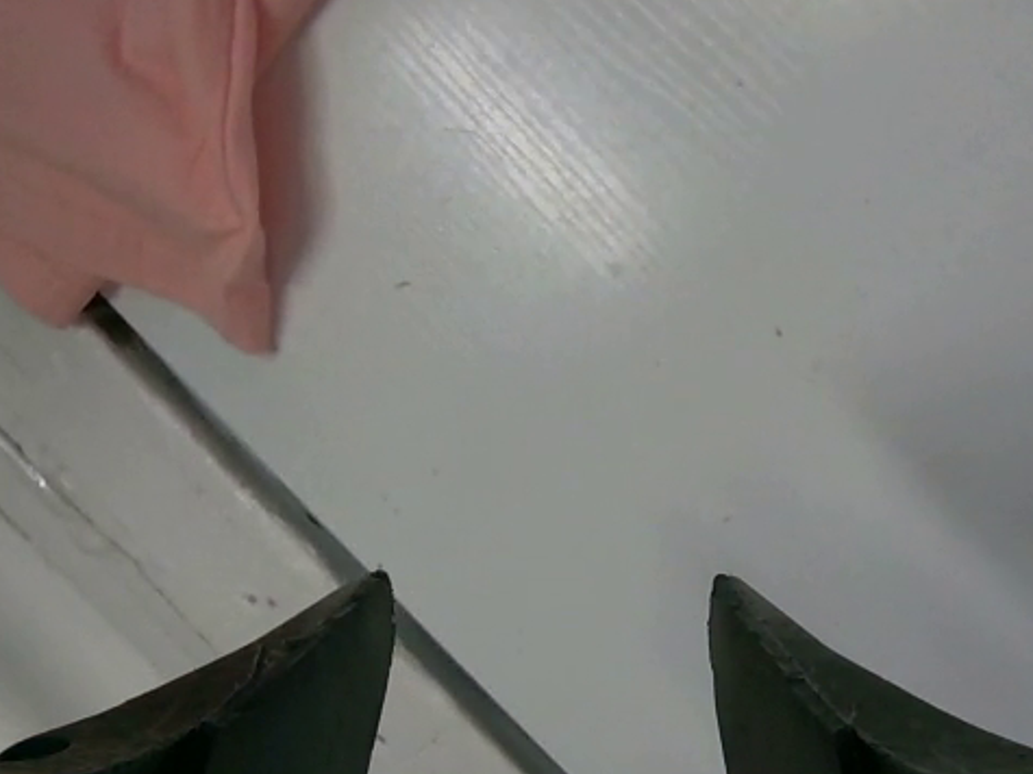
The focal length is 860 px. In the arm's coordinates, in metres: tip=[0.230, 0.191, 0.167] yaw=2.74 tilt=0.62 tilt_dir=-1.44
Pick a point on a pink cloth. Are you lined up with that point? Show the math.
Pink cloth: at (75, 103)
Where the gripper would land if lowered vertically: (728, 388)
Gap right in the image ~ -0.243 m
Gap up in the image ~ 0.094 m
Image right, in the arm's axes = (cos(yaw), sin(yaw)) = (cos(2.74), sin(2.74)) = (-0.920, 0.391)
Image up, in the arm's axes = (-sin(yaw), cos(yaw)) = (-0.391, -0.920)
Move = gap right * image right + gap up * image up = -0.243 * (-0.920, 0.391) + 0.094 * (-0.391, -0.920) = (0.187, -0.181) m
New position = tip + move = (0.230, 0.191) + (0.187, -0.181) = (0.417, 0.010) m
Distance to move = sqrt(0.187**2 + (-0.181)**2) = 0.260 m
Lined up (within 0.02 m)? 0.260 >= 0.02, so no
